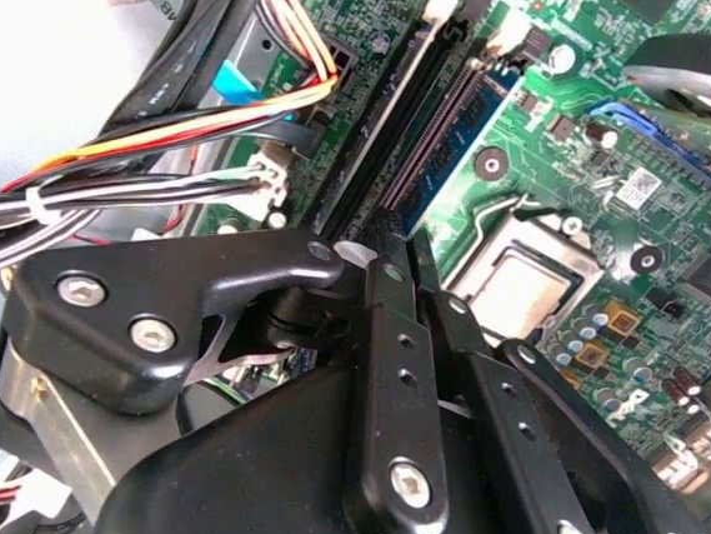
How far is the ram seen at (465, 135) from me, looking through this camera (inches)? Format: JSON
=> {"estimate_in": 6}
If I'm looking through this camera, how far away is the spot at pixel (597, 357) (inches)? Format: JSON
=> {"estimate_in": 8}
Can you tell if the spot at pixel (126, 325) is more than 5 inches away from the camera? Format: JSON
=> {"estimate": false}
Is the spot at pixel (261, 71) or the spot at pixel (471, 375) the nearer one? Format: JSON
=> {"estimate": "spot at pixel (471, 375)"}
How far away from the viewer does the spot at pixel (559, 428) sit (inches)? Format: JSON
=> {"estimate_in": 4}
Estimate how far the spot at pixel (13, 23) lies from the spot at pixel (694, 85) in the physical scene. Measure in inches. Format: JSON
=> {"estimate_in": 8}
